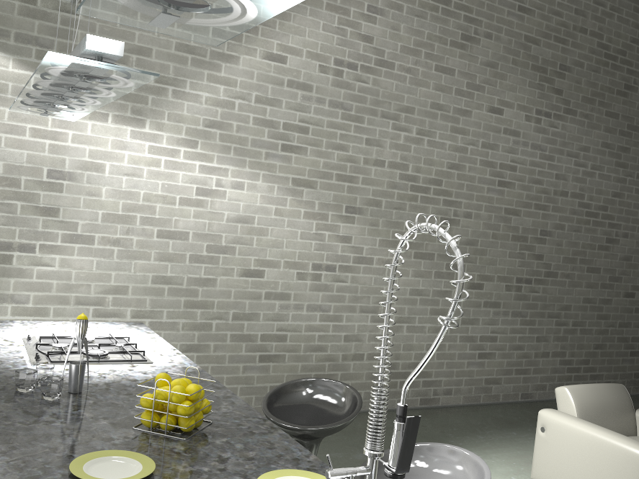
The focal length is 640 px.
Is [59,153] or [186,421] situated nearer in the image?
[186,421]

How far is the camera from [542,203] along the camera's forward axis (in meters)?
6.77

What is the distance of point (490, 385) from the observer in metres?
6.60

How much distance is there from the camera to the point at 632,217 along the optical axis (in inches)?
296

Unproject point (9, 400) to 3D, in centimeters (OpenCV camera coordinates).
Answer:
(-104, 54, 213)

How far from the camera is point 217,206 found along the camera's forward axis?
196 inches

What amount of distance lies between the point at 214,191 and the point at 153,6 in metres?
3.87

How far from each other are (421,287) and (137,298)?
2.67m

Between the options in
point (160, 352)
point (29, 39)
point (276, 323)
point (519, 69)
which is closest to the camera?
point (160, 352)

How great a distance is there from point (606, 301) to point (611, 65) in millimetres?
2650

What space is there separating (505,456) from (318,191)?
8.54 ft

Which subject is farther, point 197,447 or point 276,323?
point 276,323

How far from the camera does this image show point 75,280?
4505mm

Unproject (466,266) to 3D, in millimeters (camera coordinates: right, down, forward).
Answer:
(1444, 269, 6315)

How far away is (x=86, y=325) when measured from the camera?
7.49 ft

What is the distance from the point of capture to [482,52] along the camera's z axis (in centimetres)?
620

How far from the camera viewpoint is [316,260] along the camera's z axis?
5.47 meters

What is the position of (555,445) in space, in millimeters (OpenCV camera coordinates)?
(1607, 1402, 4389)

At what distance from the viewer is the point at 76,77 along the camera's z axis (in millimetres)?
1892

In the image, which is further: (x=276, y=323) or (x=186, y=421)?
(x=276, y=323)

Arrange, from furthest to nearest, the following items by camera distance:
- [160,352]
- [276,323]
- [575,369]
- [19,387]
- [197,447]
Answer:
[575,369]
[276,323]
[160,352]
[19,387]
[197,447]

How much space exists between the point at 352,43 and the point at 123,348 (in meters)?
3.57

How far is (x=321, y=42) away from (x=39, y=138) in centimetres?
238
